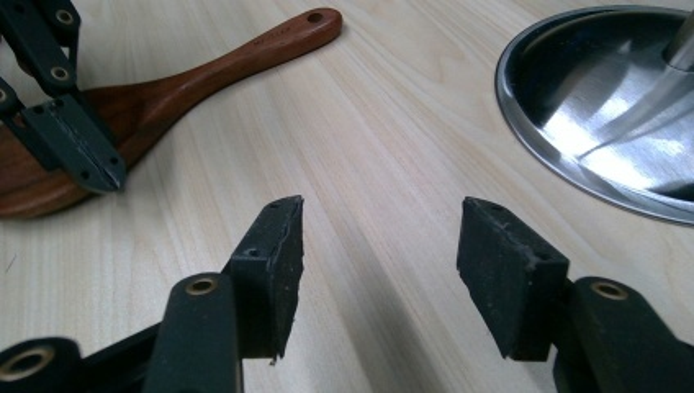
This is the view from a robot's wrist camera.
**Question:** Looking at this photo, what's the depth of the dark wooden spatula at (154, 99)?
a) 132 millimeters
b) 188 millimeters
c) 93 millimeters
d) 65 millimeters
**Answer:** b)

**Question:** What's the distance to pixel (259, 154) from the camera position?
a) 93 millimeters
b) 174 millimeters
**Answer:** b)

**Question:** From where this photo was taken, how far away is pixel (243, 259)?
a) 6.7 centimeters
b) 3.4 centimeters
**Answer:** a)

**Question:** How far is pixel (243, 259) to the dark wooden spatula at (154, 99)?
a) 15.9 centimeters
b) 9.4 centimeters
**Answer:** a)

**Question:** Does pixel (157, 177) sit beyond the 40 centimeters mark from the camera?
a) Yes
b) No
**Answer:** b)

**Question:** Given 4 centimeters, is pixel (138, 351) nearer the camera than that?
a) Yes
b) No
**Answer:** b)

